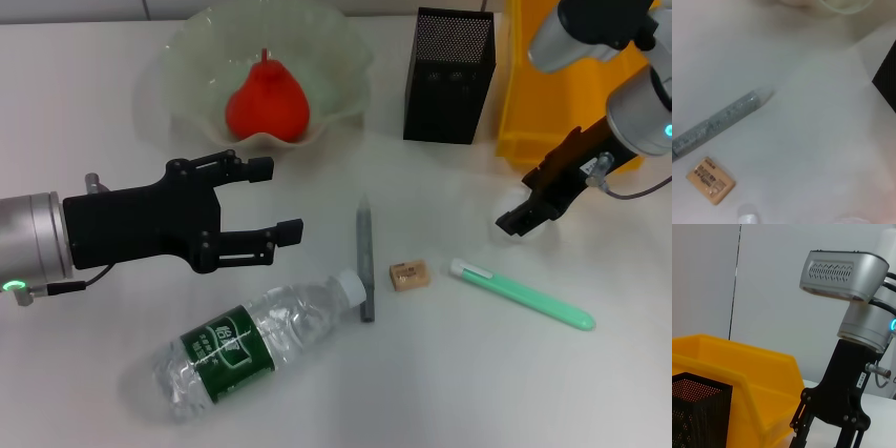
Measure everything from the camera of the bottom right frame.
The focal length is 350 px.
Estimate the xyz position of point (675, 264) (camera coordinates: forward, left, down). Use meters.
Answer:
(0.600, 0.185, -0.123)

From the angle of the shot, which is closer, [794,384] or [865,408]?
[794,384]

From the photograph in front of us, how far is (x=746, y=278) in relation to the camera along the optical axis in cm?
84.9

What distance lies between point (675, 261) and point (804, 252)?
0.326m

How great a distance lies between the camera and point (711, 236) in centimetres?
70.4

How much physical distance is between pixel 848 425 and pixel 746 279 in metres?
0.562

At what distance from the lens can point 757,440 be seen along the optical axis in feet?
1.380

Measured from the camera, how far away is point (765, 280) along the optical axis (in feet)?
2.767

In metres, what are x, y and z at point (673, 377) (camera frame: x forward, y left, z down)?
(0.411, 0.129, 0.049)

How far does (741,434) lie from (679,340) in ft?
0.658

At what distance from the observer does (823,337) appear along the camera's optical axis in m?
0.845

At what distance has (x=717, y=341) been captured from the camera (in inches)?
22.91

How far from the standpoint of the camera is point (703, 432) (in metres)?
0.366

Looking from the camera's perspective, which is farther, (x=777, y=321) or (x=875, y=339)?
(x=777, y=321)

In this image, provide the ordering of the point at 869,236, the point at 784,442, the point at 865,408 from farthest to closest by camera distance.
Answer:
the point at 869,236 > the point at 865,408 > the point at 784,442

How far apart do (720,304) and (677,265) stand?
20.4cm

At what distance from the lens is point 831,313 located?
833mm

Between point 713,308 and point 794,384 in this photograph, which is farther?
point 713,308

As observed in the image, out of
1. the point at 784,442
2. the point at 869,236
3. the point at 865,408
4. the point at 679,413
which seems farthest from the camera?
the point at 869,236

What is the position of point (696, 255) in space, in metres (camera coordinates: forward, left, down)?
(0.659, 0.165, -0.151)

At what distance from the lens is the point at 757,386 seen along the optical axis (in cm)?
55.3

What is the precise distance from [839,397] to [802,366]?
494mm

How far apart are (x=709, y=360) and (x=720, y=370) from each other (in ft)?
0.574
